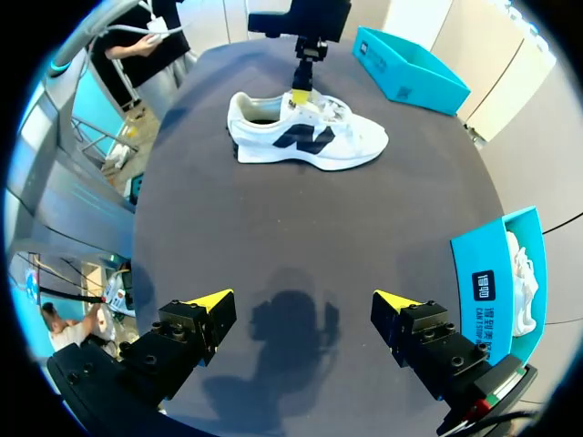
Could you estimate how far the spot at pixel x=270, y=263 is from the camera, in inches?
11.2in
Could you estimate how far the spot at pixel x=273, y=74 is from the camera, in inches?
17.2in
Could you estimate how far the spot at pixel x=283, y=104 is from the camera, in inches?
9.8in
